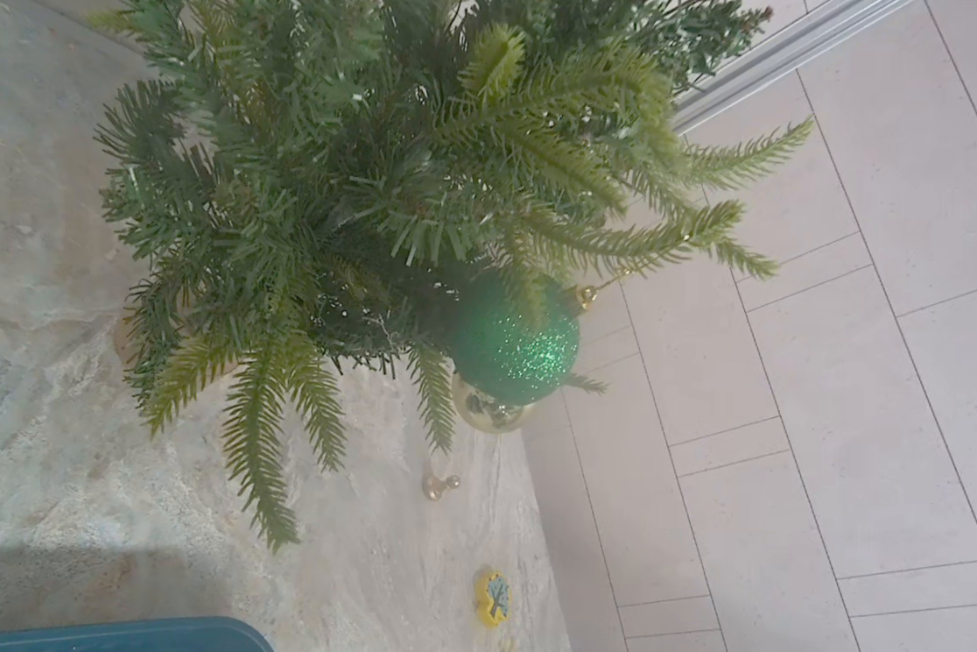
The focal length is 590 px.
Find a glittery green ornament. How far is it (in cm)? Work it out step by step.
Pixel: (513, 357)
Edge pixels: (451, 334), (578, 346)
Apparent size = sqrt((578 - 451)**2 + (346 - 334)**2) = 128 px
True size ~ 5.4 cm
Depth = focal length * true size / apparent size = 590 * 5.4 / 128 = 24.9 cm
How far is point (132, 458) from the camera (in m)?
0.392
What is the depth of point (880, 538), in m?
0.616
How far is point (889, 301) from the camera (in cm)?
61.9
